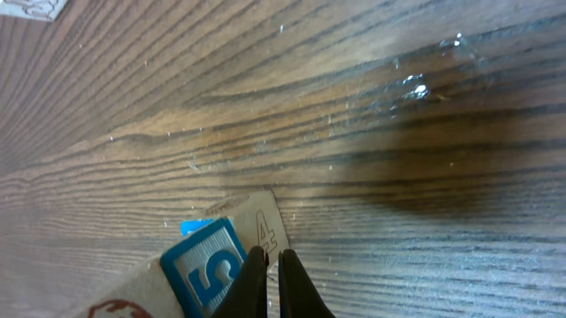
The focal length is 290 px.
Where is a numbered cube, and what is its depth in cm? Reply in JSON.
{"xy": [201, 263], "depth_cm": 9.2}
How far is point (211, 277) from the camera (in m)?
0.093
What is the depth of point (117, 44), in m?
0.157
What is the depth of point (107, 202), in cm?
20.3
